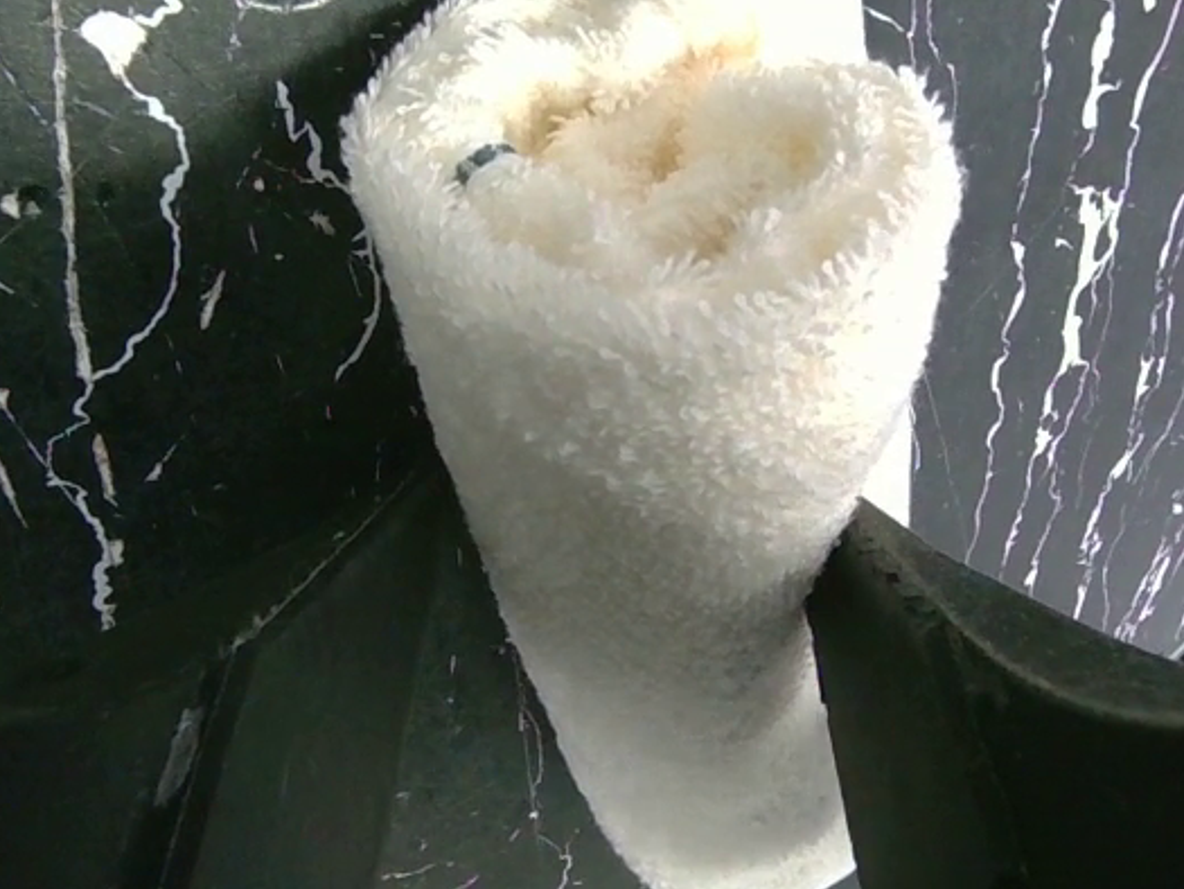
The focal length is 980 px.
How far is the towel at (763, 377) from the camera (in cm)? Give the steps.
Real size: about 5.7 cm
Endpoints: (457, 493), (933, 314)
Apparent size = sqrt((933 - 457)^2 + (493 - 314)^2) = 509 px
Depth = focal length * real size / apparent size = 980 * 5.7 / 509 = 11.0 cm
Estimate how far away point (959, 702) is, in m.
0.075
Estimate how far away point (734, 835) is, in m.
0.163
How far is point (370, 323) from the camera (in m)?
0.133
